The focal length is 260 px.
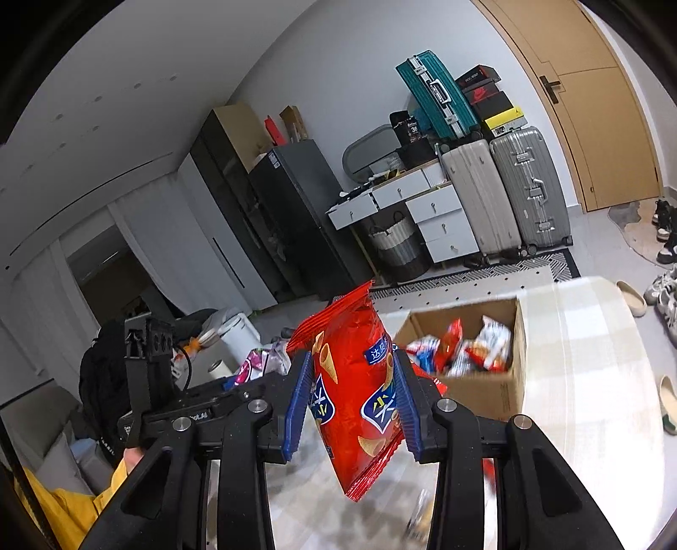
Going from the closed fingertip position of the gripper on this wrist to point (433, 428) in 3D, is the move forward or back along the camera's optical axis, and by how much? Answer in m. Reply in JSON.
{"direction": "back", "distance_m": 0.057}

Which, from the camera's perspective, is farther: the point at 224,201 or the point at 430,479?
the point at 224,201

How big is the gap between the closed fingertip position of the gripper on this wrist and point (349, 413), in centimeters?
2.6

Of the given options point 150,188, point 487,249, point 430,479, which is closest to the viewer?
point 430,479

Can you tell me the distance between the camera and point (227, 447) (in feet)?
0.191

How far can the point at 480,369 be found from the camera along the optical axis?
0.325m

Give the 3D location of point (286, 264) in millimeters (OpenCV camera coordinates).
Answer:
(-778, -336, 3085)

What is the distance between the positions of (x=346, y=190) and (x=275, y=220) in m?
0.838

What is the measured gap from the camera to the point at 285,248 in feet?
9.573

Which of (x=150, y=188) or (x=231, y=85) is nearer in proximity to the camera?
(x=231, y=85)

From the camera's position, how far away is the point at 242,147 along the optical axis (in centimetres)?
251.1

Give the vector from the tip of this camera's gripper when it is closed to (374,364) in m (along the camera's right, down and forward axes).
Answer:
(0.011, 0.001, 0.001)

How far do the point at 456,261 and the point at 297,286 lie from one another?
1.910 metres

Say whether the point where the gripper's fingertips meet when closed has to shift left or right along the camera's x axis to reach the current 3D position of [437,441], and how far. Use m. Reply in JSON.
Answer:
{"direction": "right", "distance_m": 0.026}

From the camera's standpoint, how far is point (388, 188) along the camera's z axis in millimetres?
1973

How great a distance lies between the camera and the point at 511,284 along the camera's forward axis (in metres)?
1.494

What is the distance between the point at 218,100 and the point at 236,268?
249.1 cm

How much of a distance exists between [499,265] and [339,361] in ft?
6.676

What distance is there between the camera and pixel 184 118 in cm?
223.2

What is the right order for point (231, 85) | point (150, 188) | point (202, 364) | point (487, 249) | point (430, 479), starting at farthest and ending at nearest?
point (150, 188), point (231, 85), point (487, 249), point (202, 364), point (430, 479)

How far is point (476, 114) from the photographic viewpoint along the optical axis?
1.413 metres

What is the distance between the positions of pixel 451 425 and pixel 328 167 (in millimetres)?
2888

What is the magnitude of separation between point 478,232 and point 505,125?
87.9 cm

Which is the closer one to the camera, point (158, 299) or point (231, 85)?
point (231, 85)

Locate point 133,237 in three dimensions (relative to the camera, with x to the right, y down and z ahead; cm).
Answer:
(-319.9, -80.6, 275.8)

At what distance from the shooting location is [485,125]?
140.1 centimetres

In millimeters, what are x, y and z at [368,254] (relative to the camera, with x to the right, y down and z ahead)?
(181, -370, 2527)
